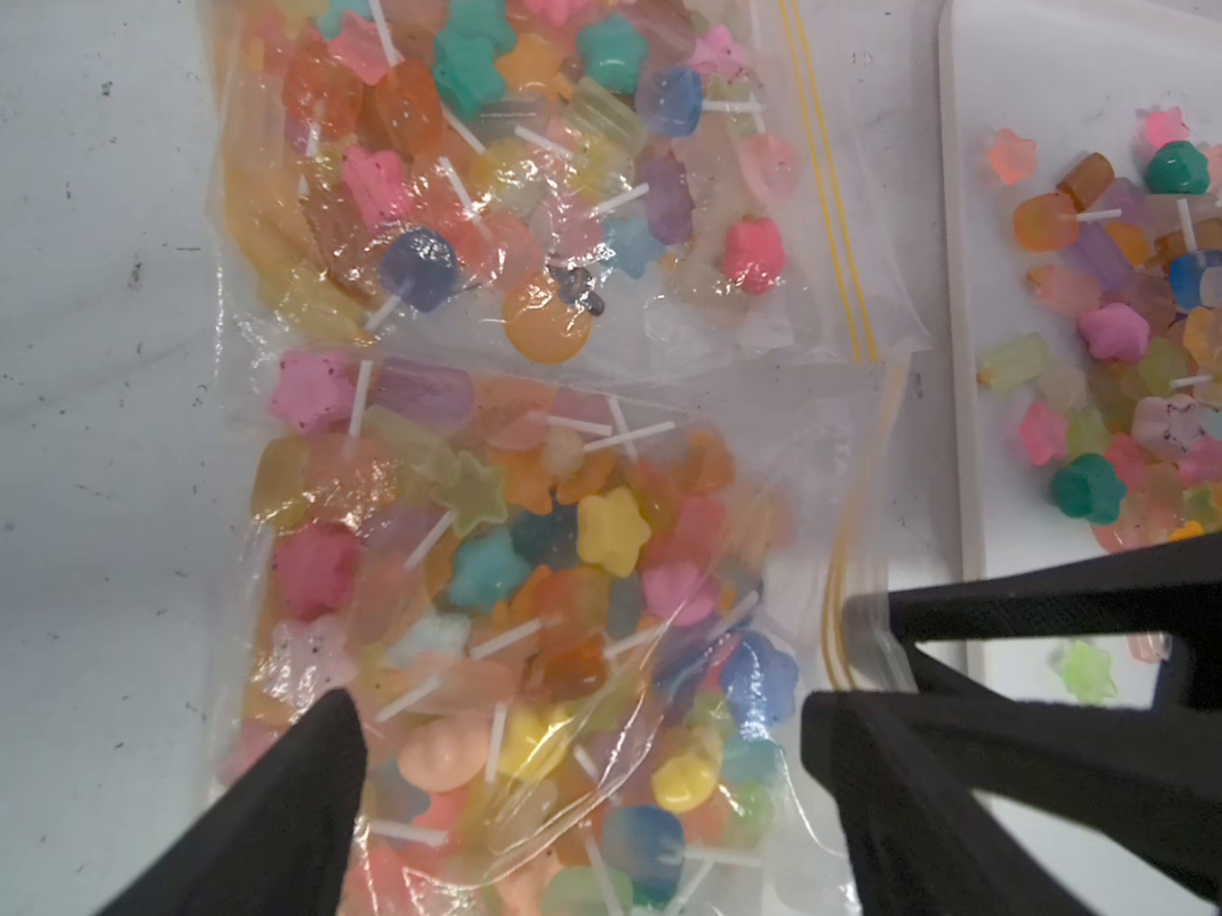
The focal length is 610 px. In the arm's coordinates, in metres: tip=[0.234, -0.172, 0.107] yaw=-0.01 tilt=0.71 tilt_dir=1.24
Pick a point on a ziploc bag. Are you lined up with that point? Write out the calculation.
Ziploc bag: pixel (539, 561)
Where the gripper would land if lowered vertically: (540, 636)
Gap right in the image ~ 0.000 m
Gap up in the image ~ 0.018 m
Image right, in the arm's axes = (cos(yaw), sin(yaw)) = (cos(-0.01), sin(-0.01)) = (1.000, -0.010)
Image up, in the arm's axes = (-sin(yaw), cos(yaw)) = (0.010, 1.000)
Move = gap right * image right + gap up * image up = 0.000 * (1.000, -0.010) + 0.018 * (0.010, 1.000) = (0.000, 0.018) m
Goal = tip + move = (0.234, -0.172) + (0.000, 0.018) = (0.234, -0.154) m
Length of the move = sqrt(0.000**2 + 0.018**2) = 0.018 m
Lined up (within 0.02 m)? 0.018 < 0.02, so yes
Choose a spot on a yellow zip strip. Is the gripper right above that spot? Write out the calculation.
Yellow zip strip: pixel (791, 58)
Where the gripper would land if lowered vertically: (540, 636)
Gap right in the image ~ 0.093 m
Gap up in the image ~ 0.187 m
Image right, in the arm's axes = (cos(yaw), sin(yaw)) = (cos(-0.01), sin(-0.01)) = (1.000, -0.010)
Image up, in the arm's axes = (-sin(yaw), cos(yaw)) = (0.010, 1.000)
Move = gap right * image right + gap up * image up = 0.093 * (1.000, -0.010) + 0.187 * (0.010, 1.000) = (0.095, 0.186) m
Goal = tip + move = (0.234, -0.172) + (0.095, 0.186) = (0.329, 0.014) m
Length of the move = sqrt(0.095**2 + 0.186**2) = 0.209 m
Lined up (within 0.02 m)? 0.209 >= 0.02, so no
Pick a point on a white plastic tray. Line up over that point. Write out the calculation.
White plastic tray: pixel (1061, 58)
Where the gripper would land if lowered vertically: (540, 636)
Gap right in the image ~ 0.222 m
Gap up in the image ~ 0.207 m
Image right, in the arm's axes = (cos(yaw), sin(yaw)) = (cos(-0.01), sin(-0.01)) = (1.000, -0.010)
Image up, in the arm's axes = (-sin(yaw), cos(yaw)) = (0.010, 1.000)
Move = gap right * image right + gap up * image up = 0.222 * (1.000, -0.010) + 0.207 * (0.010, 1.000) = (0.224, 0.205) m
Goal = tip + move = (0.234, -0.172) + (0.224, 0.205) = (0.458, 0.033) m
Length of the move = sqrt(0.224**2 + 0.205**2) = 0.304 m
Lined up before moving (within 0.02 m)? 0.304 >= 0.02, so no
